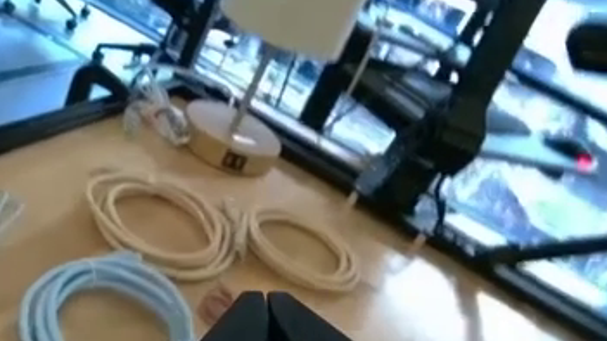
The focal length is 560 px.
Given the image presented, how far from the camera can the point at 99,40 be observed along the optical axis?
3396 mm

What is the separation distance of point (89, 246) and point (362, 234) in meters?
0.388

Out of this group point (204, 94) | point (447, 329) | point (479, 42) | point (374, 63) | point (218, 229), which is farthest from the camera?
point (374, 63)

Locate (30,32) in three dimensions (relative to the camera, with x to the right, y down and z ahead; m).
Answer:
(-1.580, -0.809, 3.097)

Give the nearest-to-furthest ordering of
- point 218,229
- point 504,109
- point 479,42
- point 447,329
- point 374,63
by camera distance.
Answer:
point 218,229 < point 447,329 < point 479,42 < point 374,63 < point 504,109

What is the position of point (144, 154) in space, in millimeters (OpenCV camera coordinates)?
(-190, -19, 649)

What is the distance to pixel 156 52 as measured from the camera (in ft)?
10.734

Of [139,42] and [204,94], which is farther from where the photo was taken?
[139,42]

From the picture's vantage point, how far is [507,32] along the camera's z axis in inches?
29.27

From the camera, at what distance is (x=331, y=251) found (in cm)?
66.2

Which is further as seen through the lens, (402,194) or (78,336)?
(402,194)

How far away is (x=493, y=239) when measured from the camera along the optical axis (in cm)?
89.9

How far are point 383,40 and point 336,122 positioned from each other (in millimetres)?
204

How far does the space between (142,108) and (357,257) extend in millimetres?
332

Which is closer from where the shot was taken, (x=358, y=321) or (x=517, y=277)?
(x=358, y=321)

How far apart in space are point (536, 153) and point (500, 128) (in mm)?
95

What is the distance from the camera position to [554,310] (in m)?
0.804

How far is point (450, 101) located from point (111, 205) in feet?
1.534

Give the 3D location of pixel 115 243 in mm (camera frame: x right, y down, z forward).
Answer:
(-167, 64, 473)

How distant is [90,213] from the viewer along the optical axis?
1.649ft

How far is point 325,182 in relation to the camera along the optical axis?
83.5 centimetres

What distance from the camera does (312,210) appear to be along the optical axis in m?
0.739

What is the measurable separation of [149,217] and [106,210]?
0.057 meters
